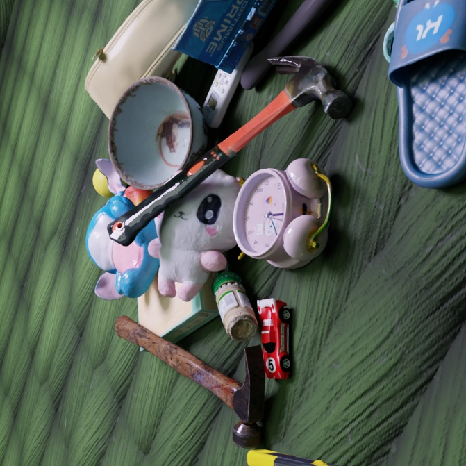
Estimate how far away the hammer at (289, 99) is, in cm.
76.7
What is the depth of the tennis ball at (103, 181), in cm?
120.6
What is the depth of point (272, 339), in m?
0.721
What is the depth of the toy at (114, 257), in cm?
96.6
